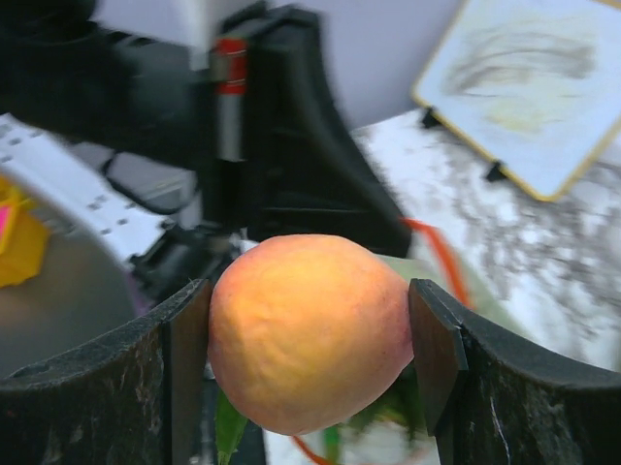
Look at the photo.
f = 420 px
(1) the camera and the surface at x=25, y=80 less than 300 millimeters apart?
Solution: Yes.
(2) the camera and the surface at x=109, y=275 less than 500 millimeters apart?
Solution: No.
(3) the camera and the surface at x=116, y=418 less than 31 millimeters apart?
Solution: No.
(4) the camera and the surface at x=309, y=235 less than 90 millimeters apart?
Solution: No.
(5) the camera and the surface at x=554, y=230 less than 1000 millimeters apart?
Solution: Yes.
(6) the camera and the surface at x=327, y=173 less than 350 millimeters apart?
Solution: Yes.
